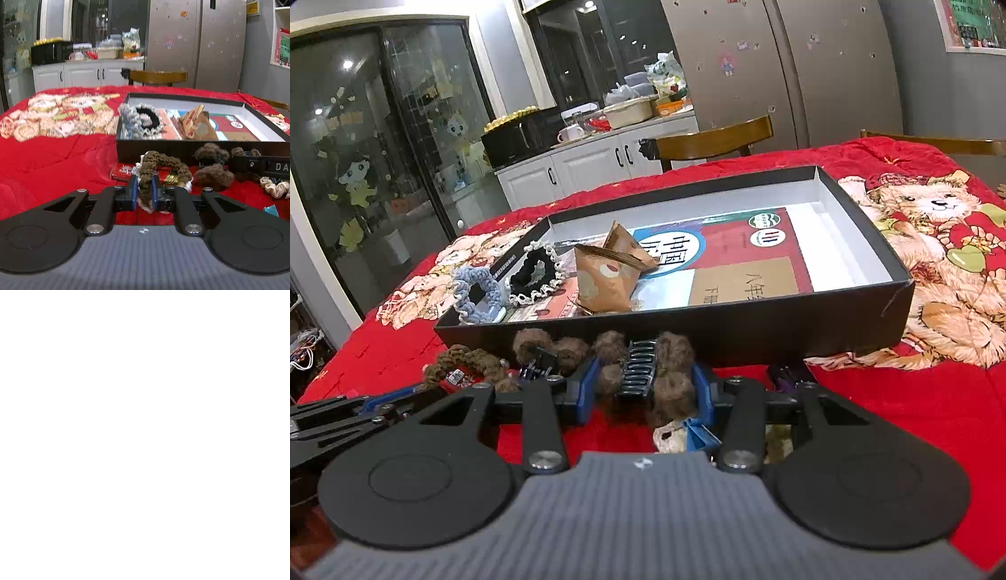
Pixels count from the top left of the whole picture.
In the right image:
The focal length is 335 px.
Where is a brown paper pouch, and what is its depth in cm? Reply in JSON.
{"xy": [602, 277], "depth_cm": 22.4}
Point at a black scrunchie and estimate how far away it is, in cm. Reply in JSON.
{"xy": [535, 272], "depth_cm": 33.0}
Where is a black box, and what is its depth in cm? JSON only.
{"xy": [737, 335], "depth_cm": 15.8}
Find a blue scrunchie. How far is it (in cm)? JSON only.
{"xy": [473, 290], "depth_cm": 27.3}
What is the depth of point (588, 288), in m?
0.229
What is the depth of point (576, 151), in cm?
181.0
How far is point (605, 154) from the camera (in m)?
1.786
